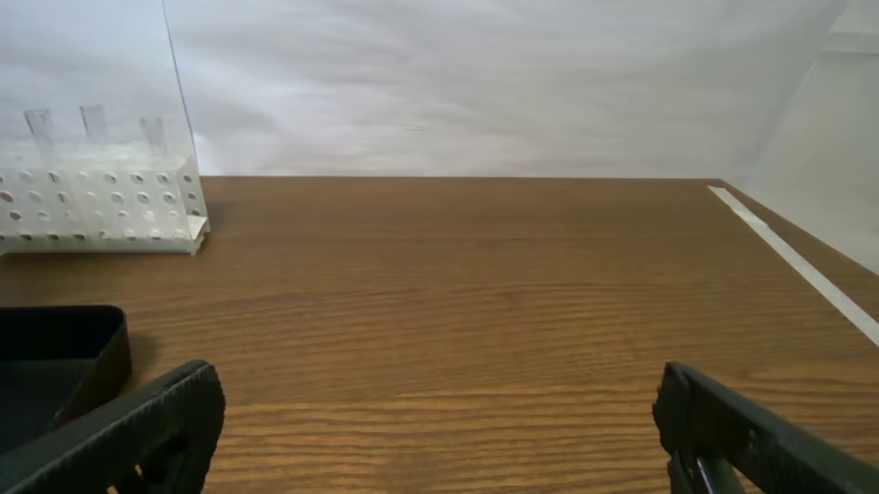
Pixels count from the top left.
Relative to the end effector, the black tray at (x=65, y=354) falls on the left.
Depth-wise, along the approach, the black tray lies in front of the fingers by 13 cm.
